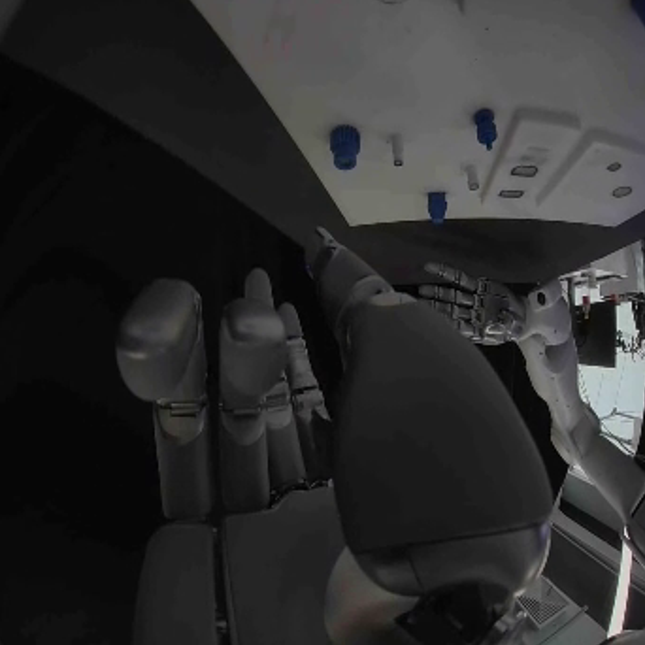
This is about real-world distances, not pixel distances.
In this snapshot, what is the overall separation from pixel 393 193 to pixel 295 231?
0.510 ft

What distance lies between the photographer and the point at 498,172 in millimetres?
167

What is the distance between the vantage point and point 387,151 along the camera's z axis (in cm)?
18.2

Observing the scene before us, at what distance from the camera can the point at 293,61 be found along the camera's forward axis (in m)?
0.111

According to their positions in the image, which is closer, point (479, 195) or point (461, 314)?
point (479, 195)

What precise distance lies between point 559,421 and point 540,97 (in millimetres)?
559

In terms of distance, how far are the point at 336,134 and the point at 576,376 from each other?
0.540 metres

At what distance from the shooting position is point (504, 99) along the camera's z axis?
0.109m

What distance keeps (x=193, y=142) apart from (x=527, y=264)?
0.589 metres

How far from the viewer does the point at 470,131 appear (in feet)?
0.470

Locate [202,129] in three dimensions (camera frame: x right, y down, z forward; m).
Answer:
(-0.091, -0.114, 0.158)

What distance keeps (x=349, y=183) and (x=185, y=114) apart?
153 millimetres

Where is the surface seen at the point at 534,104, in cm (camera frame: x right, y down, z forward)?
(13.1, -11.5, 10.2)

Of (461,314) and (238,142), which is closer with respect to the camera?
(238,142)

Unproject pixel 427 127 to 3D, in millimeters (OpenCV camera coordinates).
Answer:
(72, -113, 150)

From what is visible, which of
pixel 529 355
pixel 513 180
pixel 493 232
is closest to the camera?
pixel 513 180

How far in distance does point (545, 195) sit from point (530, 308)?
222 mm

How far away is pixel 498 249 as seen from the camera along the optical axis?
1.209 ft

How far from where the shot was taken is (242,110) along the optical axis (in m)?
0.145

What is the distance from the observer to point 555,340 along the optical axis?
317mm

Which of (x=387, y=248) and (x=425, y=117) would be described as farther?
(x=387, y=248)

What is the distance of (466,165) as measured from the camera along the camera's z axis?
181 millimetres

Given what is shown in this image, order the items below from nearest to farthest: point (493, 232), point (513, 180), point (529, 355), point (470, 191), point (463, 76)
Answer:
point (463, 76) → point (513, 180) → point (470, 191) → point (493, 232) → point (529, 355)
